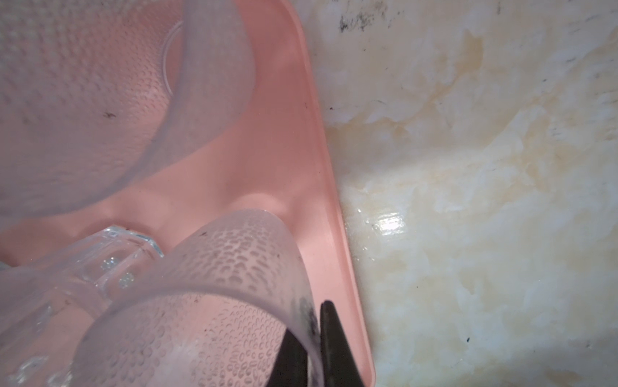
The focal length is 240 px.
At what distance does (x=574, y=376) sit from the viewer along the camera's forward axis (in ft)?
0.633

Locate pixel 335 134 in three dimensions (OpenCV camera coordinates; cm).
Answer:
(1.6, -3.3, 14.4)

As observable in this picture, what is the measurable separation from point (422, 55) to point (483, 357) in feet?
0.681

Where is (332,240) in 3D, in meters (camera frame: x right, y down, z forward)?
(0.015, 0.028, 0.160)

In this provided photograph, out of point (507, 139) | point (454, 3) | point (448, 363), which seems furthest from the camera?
point (448, 363)

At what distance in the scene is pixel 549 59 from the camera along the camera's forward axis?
0.425 feet

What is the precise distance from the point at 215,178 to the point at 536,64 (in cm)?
19.5

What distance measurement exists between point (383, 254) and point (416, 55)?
116 mm

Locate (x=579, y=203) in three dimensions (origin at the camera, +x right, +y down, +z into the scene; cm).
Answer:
(17.3, 0.6, 15.3)

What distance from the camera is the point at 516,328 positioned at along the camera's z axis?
0.181 metres

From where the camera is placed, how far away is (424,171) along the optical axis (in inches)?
5.87

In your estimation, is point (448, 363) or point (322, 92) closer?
point (322, 92)

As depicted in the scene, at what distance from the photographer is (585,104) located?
136 millimetres

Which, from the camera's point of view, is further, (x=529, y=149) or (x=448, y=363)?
(x=448, y=363)

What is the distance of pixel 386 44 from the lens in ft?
0.423

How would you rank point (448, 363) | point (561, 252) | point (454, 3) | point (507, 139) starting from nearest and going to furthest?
point (454, 3), point (507, 139), point (561, 252), point (448, 363)

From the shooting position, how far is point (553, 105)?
13.6 cm

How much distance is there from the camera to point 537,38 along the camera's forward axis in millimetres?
127

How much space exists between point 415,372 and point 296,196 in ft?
0.527

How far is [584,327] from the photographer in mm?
180

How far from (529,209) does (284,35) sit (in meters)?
0.181

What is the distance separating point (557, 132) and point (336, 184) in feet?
0.444
